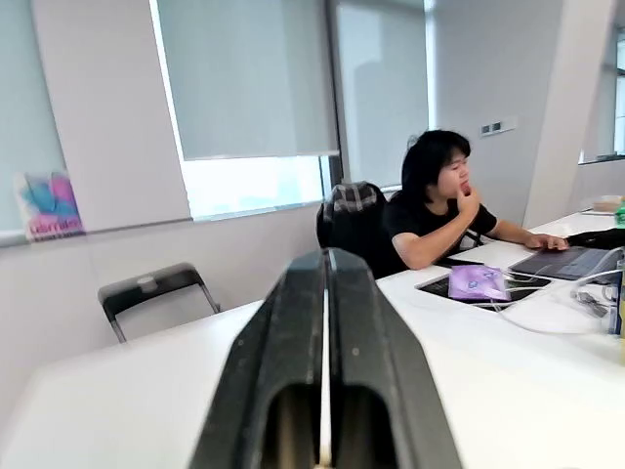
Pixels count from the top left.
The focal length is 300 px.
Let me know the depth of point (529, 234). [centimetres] 91.0 centimetres.
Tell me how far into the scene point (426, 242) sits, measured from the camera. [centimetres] 83.4 centimetres.
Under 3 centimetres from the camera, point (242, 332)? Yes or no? No.
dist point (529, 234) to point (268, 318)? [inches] 42.3 inches.
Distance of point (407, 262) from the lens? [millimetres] 848 millimetres.
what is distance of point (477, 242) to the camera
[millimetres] 986 millimetres.
